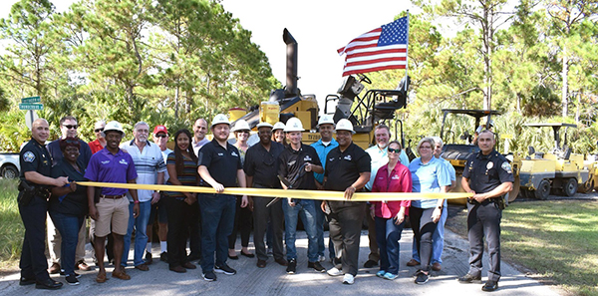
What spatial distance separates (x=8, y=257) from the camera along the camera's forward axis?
606 cm

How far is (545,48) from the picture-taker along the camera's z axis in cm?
2441

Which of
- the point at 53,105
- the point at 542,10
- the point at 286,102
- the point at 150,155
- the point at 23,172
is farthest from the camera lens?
the point at 542,10

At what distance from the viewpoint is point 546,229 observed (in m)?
8.59

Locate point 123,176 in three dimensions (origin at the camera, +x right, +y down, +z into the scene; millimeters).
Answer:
(-2098, 345, 5117)

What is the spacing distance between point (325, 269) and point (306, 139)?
11.0ft

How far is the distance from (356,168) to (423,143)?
0.99 meters

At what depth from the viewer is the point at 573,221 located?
9.61 meters

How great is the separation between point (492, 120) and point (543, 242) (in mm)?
16497

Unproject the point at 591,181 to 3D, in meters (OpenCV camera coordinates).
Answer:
(10.87, 1.26, 15.95)

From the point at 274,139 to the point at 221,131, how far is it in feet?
5.63

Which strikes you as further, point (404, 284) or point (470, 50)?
point (470, 50)

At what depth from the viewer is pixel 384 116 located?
9.17 metres

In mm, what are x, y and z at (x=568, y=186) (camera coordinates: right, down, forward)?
(9149, 1319, 14562)

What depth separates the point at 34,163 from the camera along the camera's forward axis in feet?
15.2

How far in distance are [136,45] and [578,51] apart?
2443 cm

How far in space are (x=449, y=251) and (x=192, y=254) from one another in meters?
3.91

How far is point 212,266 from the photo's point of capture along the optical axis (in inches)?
208

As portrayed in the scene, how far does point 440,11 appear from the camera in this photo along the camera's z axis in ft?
85.5

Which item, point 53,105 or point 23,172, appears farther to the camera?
point 53,105

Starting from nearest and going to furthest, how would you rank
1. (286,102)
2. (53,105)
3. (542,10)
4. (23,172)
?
(23,172) < (286,102) < (53,105) < (542,10)

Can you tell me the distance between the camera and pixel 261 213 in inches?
229

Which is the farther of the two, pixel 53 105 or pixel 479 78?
pixel 479 78
